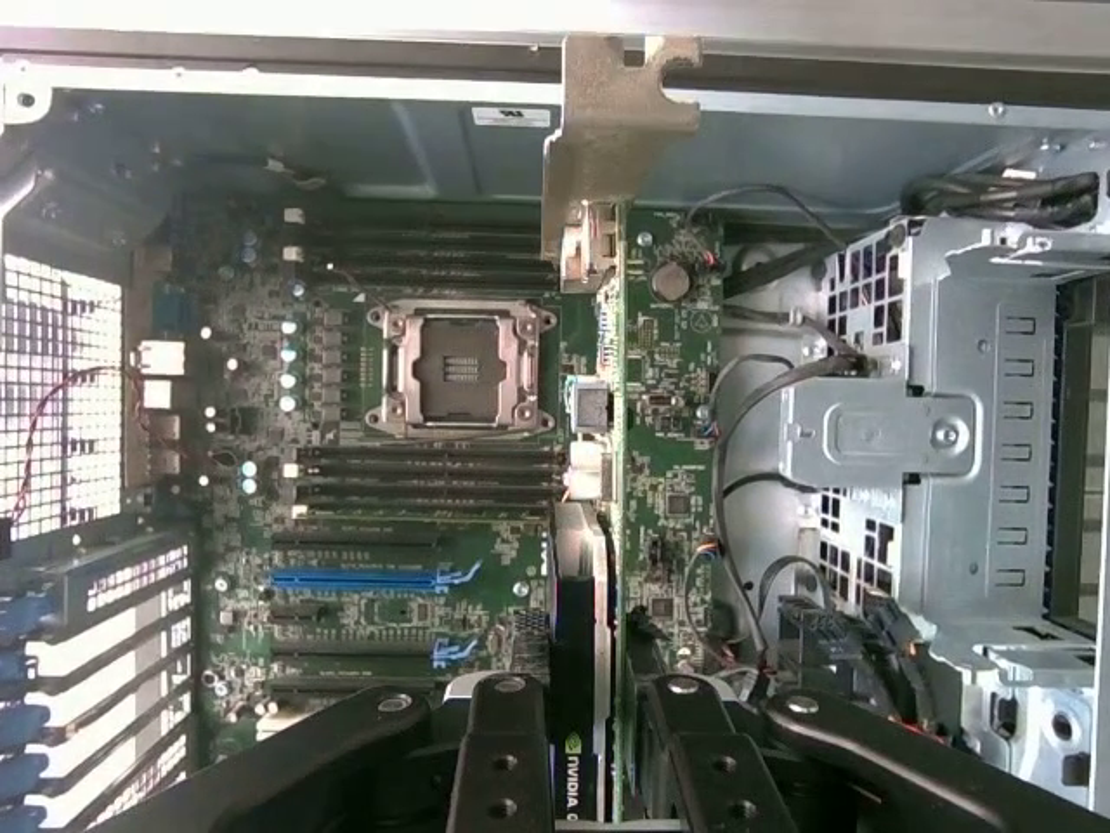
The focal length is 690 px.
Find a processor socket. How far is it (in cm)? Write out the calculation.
Pixel: (460, 372)
Edges: (384, 369), (538, 369)
Span in the image = 538 - 384 = 154 px
True span ≈ 8.4 cm
Depth = focal length · true span / span in the image = 690 · 8.4 / 154 = 37.6 cm
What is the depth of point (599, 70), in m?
0.12
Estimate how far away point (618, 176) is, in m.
0.14
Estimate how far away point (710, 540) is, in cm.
38.0
